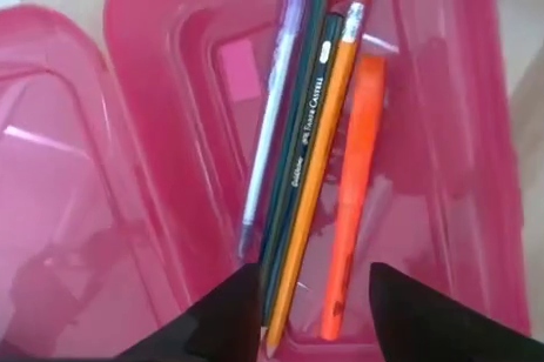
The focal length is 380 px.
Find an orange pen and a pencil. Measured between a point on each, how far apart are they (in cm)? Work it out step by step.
Orange pen: at (371, 68), depth ≈ 15.3 cm
Pencil: at (348, 42), depth ≈ 15.4 cm
Difference across the image ≈ 1.4 cm
Depth difference = 15.4 - 15.3 = 0.1 cm
Straight-line distance = sqrt(difference across the image^2 + depth difference^2) = sqrt(1.4^2 + 0.1^2) = 1.4 cm
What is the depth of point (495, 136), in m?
0.167
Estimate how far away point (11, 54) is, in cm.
19.9
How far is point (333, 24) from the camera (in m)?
0.153
